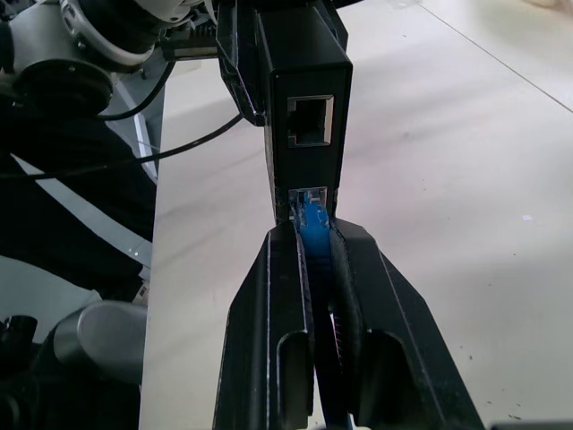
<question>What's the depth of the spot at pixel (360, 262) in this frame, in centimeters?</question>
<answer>7.0</answer>
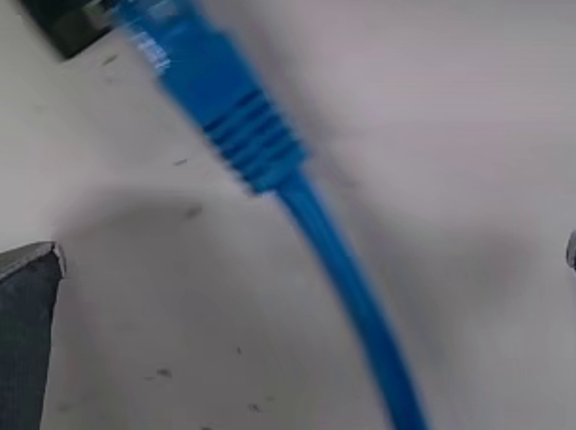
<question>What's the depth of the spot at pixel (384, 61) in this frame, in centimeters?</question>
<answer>10.7</answer>
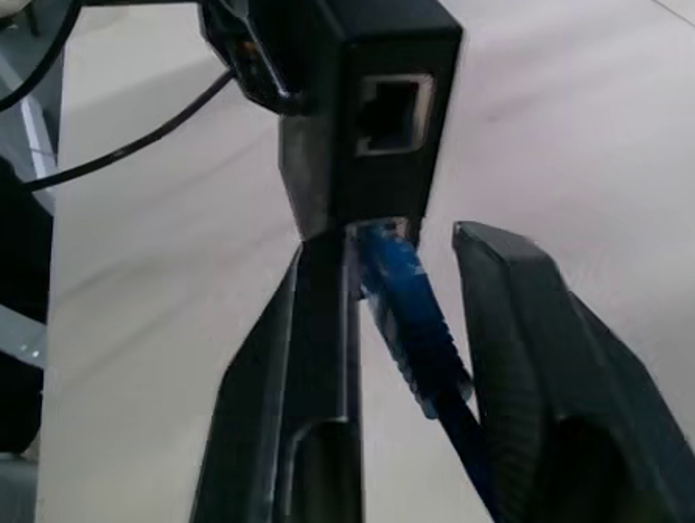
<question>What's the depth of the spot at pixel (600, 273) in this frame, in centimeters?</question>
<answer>24.6</answer>
